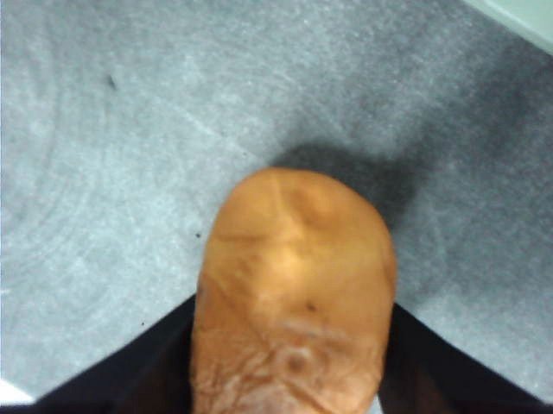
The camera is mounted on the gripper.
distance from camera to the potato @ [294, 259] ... 83 millimetres
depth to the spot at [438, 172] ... 114 millimetres
